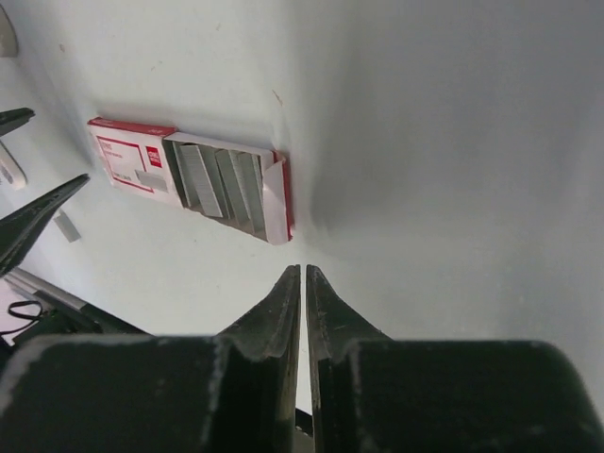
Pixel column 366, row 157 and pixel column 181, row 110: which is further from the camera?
Pixel column 181, row 110

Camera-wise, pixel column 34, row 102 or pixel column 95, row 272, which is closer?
Pixel column 34, row 102

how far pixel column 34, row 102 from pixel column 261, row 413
Around 28.5 cm

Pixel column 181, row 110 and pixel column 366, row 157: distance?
Around 8.9 cm

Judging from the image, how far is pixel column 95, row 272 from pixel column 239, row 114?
Around 29.9 cm

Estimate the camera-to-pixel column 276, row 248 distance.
Around 16.9 cm

